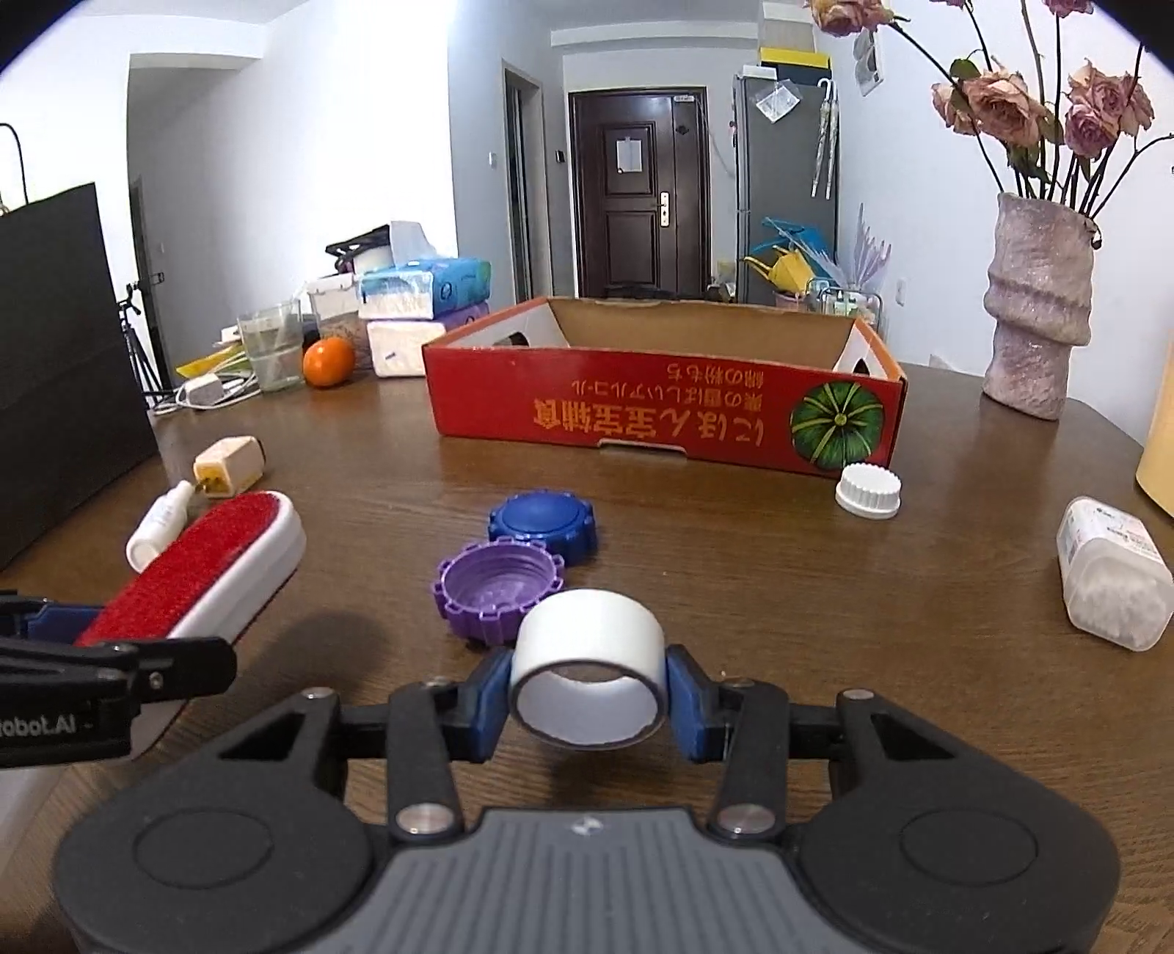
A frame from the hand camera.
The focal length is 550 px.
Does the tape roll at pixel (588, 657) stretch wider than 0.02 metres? yes
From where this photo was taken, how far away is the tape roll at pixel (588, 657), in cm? 12.3 centimetres
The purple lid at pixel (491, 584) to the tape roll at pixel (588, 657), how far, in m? 0.114 metres
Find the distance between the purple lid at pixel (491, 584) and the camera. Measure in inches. 9.0 inches
